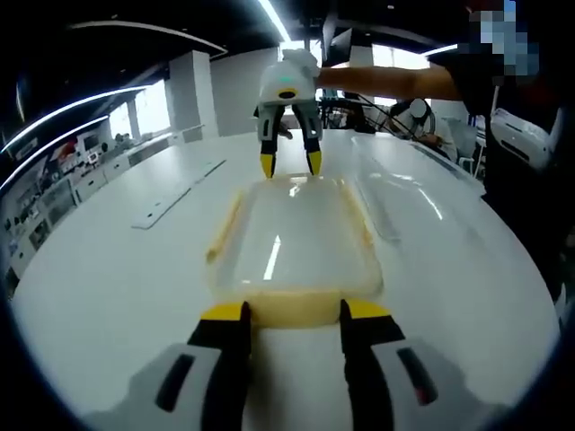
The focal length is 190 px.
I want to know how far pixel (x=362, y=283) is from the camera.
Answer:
13.2 centimeters
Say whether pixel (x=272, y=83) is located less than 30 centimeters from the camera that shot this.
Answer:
yes
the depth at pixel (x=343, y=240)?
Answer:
17.6 centimeters
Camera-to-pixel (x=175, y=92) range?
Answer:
308.4 centimeters
